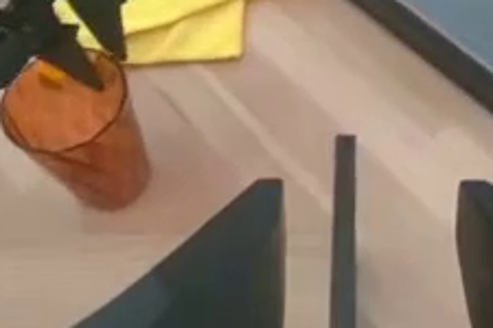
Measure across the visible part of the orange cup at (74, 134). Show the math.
Real size ~ 7.6 cm
Edge pixels: (22, 150), (134, 118)
Apparent size = sqrt((134 - 22)**2 + (150 - 118)**2) = 116 px
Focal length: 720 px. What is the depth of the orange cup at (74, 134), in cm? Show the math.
Depth = focal length * real size / apparent size = 720 * 7.6 / 116 = 47.2 cm
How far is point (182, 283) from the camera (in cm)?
7.2
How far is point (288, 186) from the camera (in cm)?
57.4
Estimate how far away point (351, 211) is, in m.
0.36
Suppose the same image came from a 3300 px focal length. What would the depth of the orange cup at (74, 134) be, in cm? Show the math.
Depth = focal length * real size / apparent size = 3300 * 7.6 / 116 = 216.2 cm
